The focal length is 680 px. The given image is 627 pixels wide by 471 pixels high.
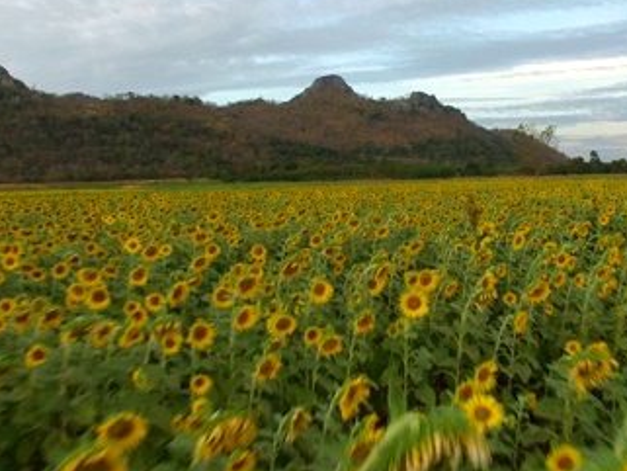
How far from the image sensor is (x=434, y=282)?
12.2 ft

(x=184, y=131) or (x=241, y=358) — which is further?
(x=184, y=131)

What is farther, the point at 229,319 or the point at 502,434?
the point at 229,319

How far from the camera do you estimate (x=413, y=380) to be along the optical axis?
3341 mm

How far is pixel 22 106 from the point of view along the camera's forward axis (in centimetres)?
6941

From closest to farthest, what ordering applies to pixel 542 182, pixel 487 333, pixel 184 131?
pixel 487 333
pixel 542 182
pixel 184 131

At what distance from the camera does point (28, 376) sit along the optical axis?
2.74 metres

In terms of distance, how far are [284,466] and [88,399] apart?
88 centimetres

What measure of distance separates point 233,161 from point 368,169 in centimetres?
2952

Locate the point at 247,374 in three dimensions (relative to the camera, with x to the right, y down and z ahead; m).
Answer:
(-0.28, 0.60, 2.98)

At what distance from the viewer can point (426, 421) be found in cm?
117

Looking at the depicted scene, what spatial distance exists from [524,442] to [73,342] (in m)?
1.84

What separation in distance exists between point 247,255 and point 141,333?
10.8ft

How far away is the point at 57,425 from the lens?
2.74 m

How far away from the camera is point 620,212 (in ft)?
30.3

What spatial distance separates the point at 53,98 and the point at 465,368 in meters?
80.2

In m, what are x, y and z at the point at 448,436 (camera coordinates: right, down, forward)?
(0.23, 0.35, 1.15)

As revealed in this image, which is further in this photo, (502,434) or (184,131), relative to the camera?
(184,131)

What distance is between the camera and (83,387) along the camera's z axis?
8.97ft

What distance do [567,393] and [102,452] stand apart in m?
1.66

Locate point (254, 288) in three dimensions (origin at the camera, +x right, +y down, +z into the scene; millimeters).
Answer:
(-292, 268, 3463)

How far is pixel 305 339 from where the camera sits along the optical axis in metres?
3.06

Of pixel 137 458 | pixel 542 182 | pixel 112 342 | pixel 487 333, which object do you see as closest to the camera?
pixel 137 458
